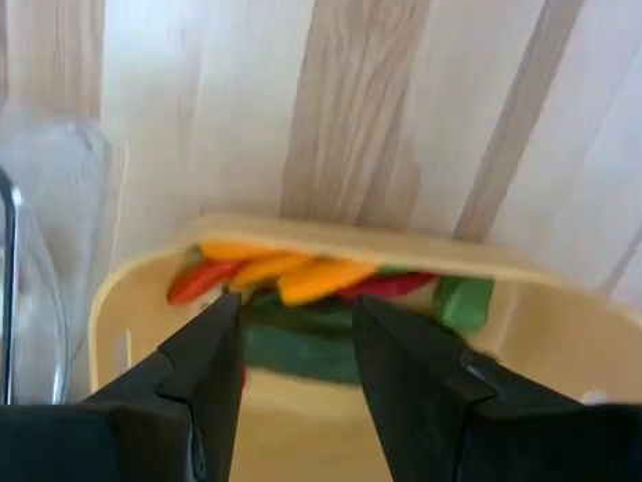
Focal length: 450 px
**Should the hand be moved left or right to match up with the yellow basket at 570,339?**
right

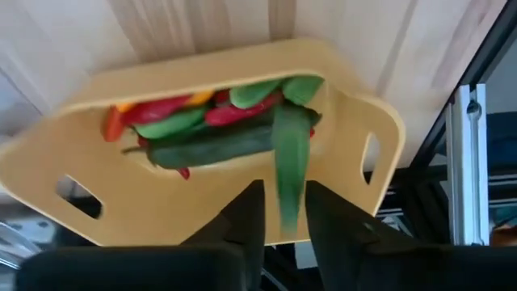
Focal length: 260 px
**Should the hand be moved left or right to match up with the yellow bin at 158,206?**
left

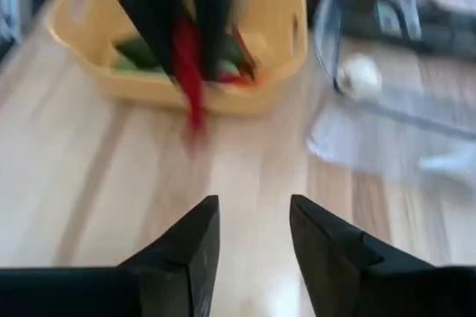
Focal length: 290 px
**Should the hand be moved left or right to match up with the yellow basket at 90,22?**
left

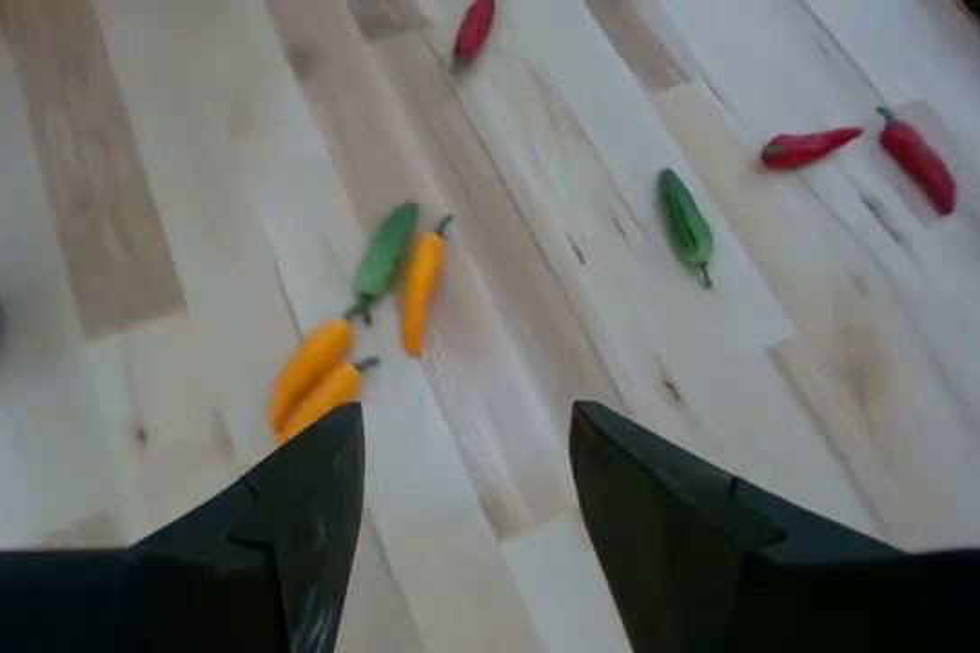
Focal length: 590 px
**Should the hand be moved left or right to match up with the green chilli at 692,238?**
right

